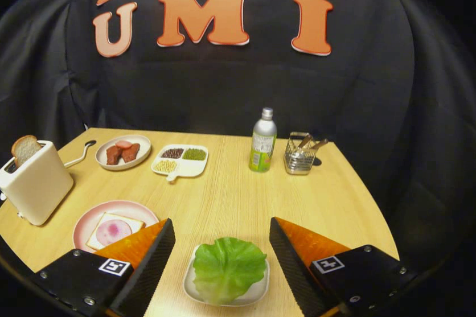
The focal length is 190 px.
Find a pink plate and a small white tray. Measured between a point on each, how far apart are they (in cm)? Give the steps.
Pink plate: at (124, 208), depth ≈ 35.1 cm
Small white tray: at (191, 167), depth ≈ 51.2 cm
Offset in the image plane ≈ 15.5 cm
Depth offset = 51.2 - 35.1 = 16.1 cm
Total distance = √(offset in the image plane² + depth offset²) = √(15.5² + 16.1²) = 22.3 cm
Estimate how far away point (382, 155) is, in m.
0.709
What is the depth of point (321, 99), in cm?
66.3
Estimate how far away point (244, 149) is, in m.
0.623
